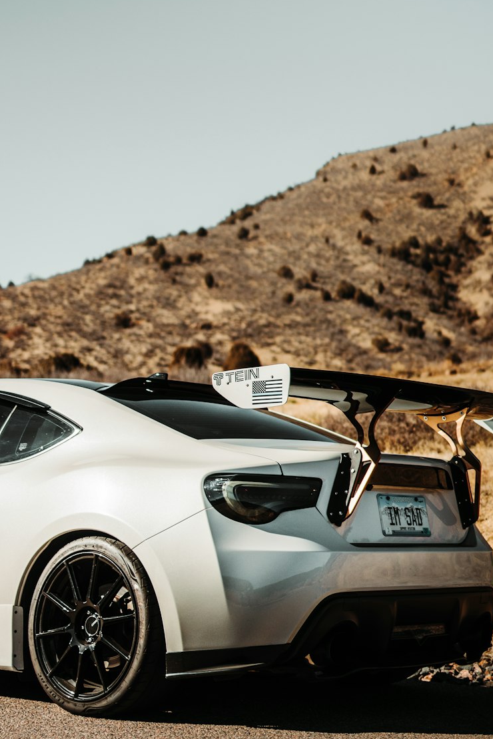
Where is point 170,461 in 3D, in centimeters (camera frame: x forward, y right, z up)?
(471, -34, -41)

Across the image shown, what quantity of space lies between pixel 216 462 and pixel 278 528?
416 millimetres

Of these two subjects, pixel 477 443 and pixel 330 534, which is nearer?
pixel 330 534

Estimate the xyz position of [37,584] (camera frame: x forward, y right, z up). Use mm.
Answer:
(4892, -970, -998)

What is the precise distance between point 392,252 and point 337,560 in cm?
6203

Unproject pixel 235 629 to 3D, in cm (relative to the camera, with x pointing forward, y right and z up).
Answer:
(434, -4, -108)

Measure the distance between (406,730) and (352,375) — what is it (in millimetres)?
1633

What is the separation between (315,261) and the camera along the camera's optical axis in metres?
64.1

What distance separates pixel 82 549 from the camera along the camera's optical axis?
4741 mm

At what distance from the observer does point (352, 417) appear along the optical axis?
490 centimetres

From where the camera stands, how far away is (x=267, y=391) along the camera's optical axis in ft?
14.2

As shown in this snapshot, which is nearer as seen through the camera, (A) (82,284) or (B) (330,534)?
(B) (330,534)

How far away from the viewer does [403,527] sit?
15.7 feet

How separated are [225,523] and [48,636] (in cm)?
109

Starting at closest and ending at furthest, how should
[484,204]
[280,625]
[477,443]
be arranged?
[280,625] → [477,443] → [484,204]

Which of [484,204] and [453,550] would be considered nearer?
[453,550]

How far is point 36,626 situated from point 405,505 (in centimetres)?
180

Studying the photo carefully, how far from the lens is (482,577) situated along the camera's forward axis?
16.6 feet

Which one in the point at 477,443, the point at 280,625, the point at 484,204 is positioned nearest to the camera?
the point at 280,625

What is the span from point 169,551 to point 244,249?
61648 millimetres

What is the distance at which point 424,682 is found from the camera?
604cm

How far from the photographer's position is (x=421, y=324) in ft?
187

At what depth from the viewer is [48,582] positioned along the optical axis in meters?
4.85
